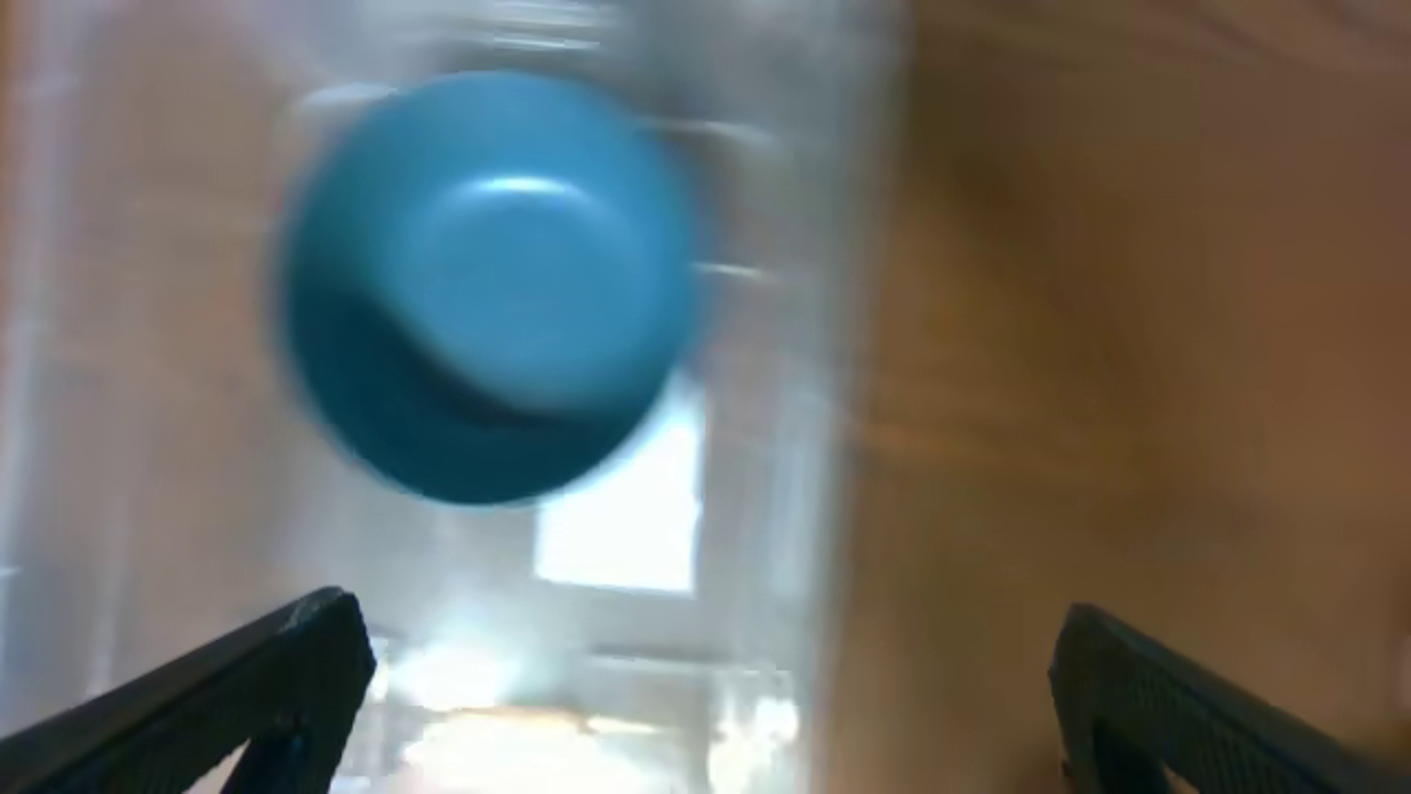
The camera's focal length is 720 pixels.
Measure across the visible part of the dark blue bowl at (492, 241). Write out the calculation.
Actual size ≈ 16.9 cm
Opposite edges: (366, 461), (607, 99)
Size in the image = √((607 - 366)² + (461 - 99)²) = 435 px
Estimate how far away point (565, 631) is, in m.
0.37
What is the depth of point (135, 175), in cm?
36.1
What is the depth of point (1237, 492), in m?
0.38
